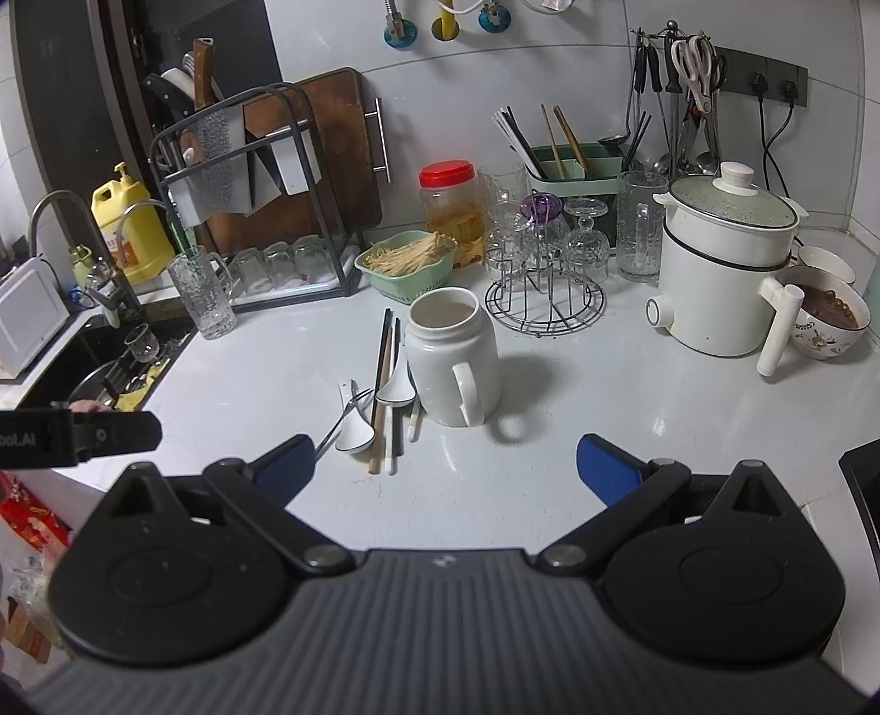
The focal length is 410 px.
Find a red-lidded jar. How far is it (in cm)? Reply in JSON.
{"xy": [447, 194], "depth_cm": 63.2}
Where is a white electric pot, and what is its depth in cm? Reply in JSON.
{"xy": [722, 291], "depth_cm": 37.0}
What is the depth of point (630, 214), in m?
0.50
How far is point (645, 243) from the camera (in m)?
0.50
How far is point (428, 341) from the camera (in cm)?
36.6
